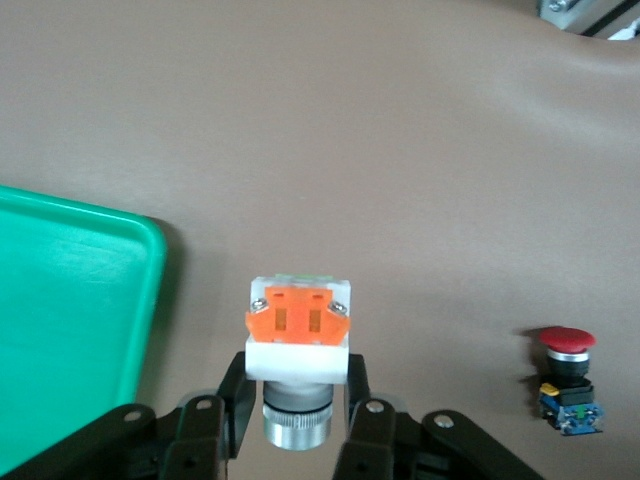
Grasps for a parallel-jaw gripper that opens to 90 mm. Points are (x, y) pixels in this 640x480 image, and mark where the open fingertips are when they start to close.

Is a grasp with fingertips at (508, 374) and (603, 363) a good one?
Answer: Yes

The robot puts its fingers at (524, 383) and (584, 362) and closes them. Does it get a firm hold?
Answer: Yes

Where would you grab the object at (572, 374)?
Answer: [[521, 382], [591, 370]]

